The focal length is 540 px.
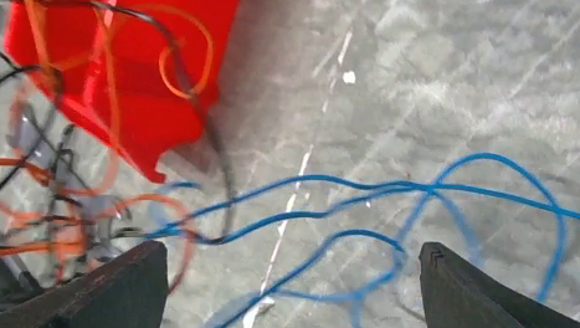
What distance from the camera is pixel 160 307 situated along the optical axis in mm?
140

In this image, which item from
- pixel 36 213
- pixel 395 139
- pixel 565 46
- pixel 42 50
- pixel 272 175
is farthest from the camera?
pixel 36 213

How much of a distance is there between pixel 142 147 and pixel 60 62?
105 mm

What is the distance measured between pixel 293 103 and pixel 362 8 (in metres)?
0.059

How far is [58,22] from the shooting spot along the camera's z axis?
0.346m

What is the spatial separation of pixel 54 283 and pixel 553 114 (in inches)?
16.12

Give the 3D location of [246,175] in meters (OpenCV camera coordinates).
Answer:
(-0.024, 0.007, 0.301)

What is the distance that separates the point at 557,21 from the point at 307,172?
0.130 metres

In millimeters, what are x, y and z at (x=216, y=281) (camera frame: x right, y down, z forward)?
(-42, 68, 313)

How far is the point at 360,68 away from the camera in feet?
0.828

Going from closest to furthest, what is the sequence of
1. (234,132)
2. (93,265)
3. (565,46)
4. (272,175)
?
1. (565,46)
2. (272,175)
3. (234,132)
4. (93,265)

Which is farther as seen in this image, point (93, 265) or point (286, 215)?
point (93, 265)

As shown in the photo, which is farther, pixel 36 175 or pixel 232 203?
pixel 36 175

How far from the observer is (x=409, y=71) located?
235 millimetres

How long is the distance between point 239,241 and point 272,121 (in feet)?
0.229

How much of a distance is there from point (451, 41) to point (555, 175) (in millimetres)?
70

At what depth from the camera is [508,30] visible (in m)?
0.206

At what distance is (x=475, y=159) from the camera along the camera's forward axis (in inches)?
8.34

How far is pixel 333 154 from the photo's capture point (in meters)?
0.260

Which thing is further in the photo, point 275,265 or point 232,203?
point 232,203

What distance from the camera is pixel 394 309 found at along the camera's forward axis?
232 millimetres

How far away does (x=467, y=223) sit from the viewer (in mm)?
212

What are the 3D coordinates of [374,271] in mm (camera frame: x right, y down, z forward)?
(38, 49, 240)
